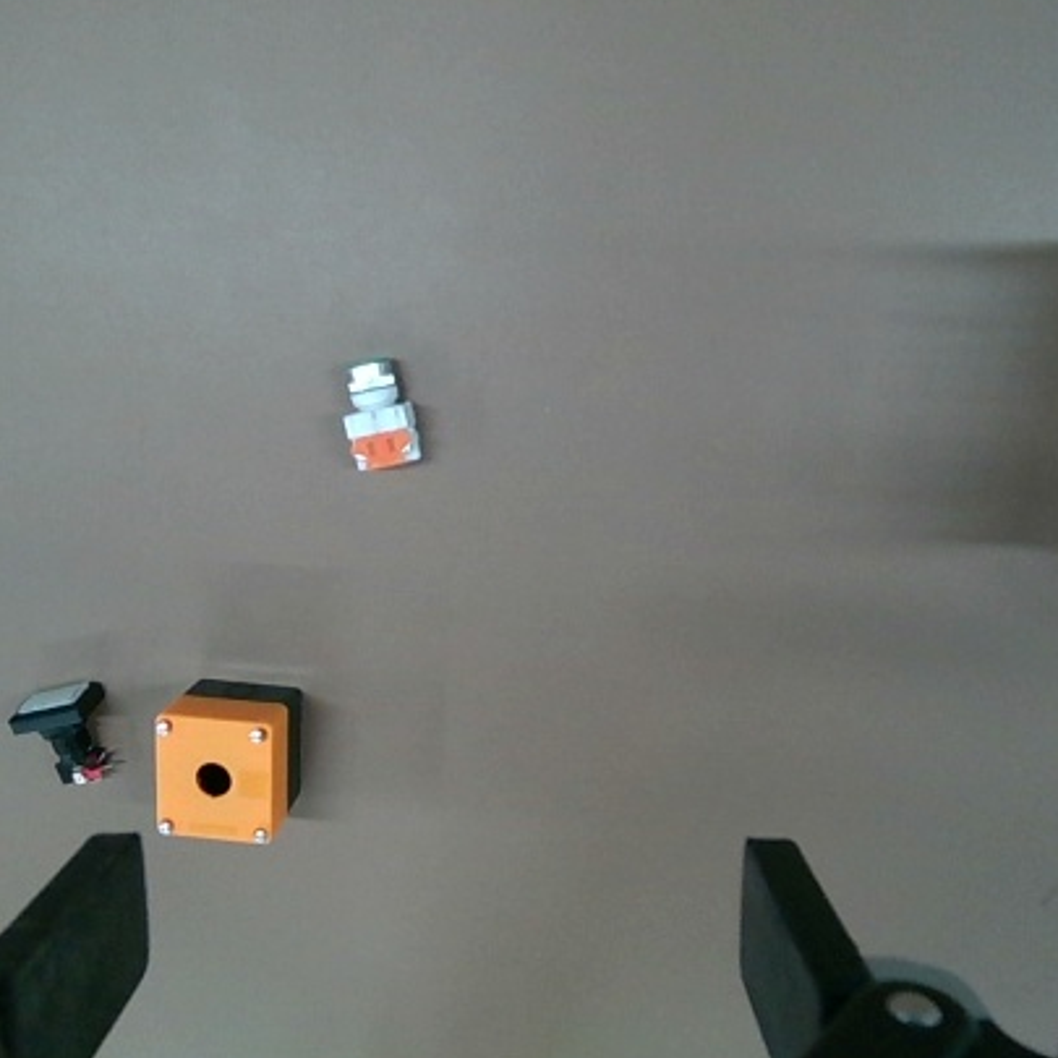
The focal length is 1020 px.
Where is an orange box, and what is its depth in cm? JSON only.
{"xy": [225, 761], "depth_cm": 59.7}
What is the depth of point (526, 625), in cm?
63.1
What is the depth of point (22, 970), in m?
0.115
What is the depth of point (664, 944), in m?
0.662
